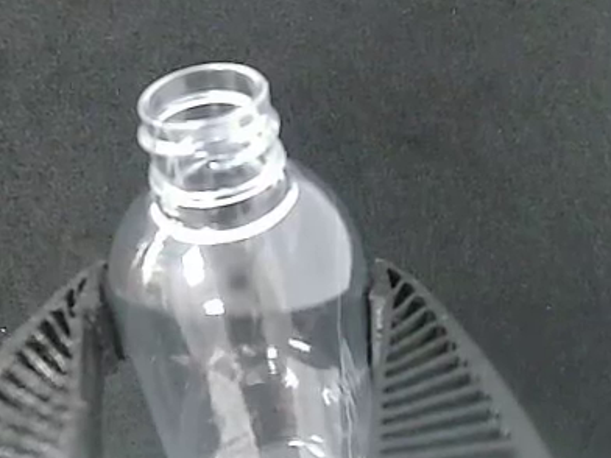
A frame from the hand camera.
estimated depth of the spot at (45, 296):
21.8 cm
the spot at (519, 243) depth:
23.8 cm
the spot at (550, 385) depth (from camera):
23.1 cm
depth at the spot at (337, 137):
23.7 cm
